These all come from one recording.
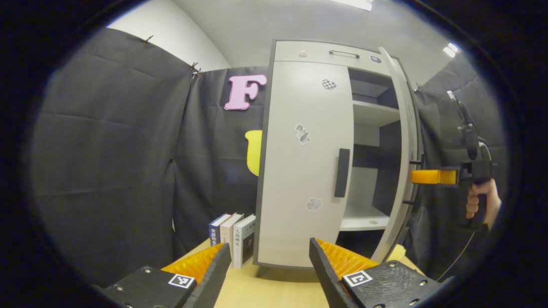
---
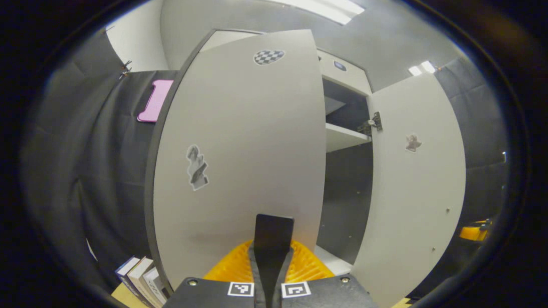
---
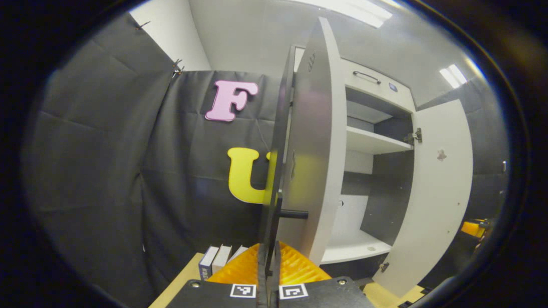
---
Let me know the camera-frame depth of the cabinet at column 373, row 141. 0.496 meters
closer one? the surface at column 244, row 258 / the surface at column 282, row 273 The surface at column 282, row 273
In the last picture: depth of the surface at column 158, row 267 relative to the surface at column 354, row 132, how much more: 0.171 meters
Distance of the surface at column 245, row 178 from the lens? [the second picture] 0.186 meters
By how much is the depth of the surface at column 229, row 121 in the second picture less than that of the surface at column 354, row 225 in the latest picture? 0.492 meters
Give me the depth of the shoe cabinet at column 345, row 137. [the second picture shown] 0.423 meters
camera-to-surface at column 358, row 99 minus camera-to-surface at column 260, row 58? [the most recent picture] -1.472 meters
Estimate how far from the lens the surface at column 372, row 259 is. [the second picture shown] 0.290 meters
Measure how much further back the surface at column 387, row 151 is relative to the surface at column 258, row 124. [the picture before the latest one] 0.153 meters
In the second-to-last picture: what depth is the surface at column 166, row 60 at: 1.602 meters
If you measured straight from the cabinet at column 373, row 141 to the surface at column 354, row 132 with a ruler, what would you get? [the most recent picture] 0.147 meters
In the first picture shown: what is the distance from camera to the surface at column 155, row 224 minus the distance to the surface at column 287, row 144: 0.236 meters
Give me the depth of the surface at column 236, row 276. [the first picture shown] 0.490 meters
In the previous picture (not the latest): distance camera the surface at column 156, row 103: 0.672 meters
